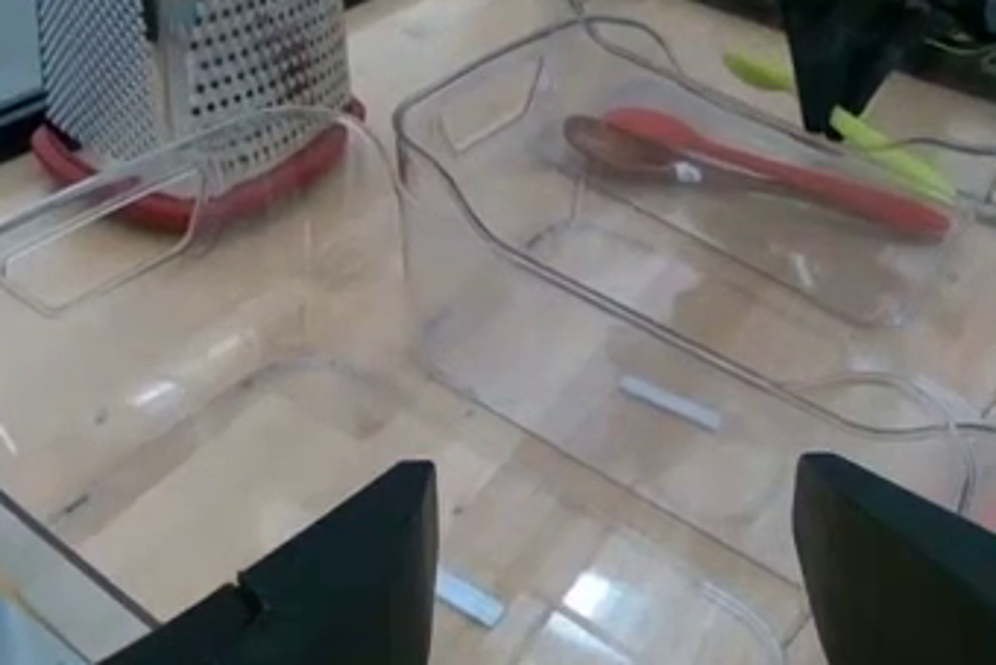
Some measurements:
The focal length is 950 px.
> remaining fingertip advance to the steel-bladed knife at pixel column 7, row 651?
13.5 centimeters.
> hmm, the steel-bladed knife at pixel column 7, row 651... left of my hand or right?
Left.
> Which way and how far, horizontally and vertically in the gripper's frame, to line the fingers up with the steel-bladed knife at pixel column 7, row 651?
Left: 16.5 centimeters; down: 13.4 centimeters.
